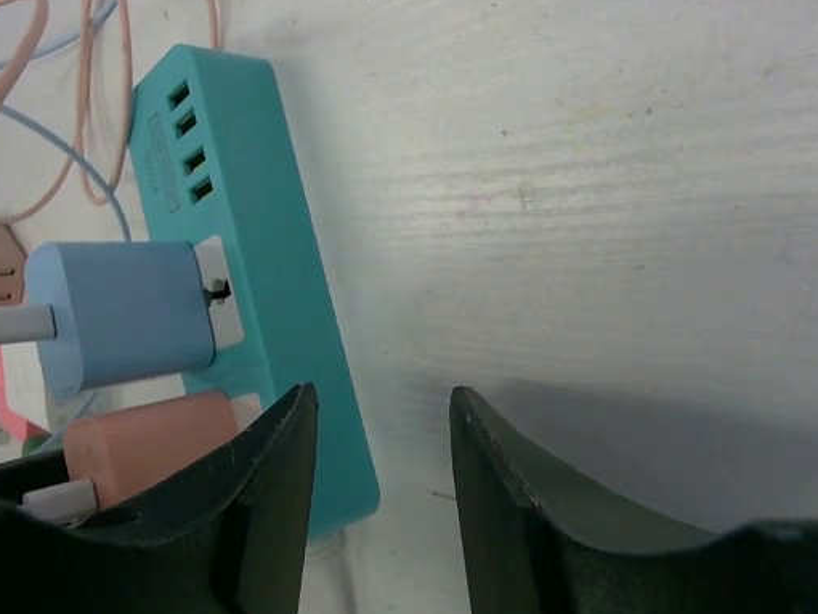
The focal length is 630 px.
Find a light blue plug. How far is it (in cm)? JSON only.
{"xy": [127, 303], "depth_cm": 17.8}
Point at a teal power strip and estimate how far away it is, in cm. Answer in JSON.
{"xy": [220, 186], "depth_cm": 18.7}
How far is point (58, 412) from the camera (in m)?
0.30
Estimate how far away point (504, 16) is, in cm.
15.3
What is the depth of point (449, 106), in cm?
16.6
